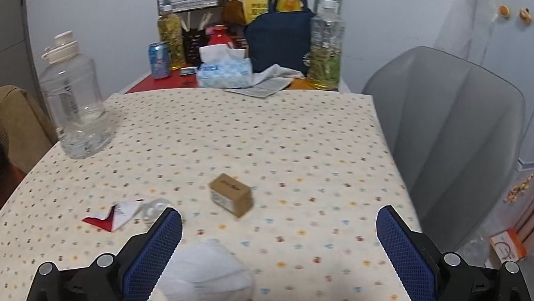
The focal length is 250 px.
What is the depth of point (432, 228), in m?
0.51
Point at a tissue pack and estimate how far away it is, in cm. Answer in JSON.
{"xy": [224, 70], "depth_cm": 58.4}
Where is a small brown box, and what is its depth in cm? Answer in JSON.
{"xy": [231, 195], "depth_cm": 26.4}
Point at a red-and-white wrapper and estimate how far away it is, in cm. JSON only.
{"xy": [113, 216], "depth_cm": 24.9}
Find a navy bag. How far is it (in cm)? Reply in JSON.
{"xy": [278, 42], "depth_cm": 64.7}
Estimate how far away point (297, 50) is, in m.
0.65
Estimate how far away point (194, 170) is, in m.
0.35
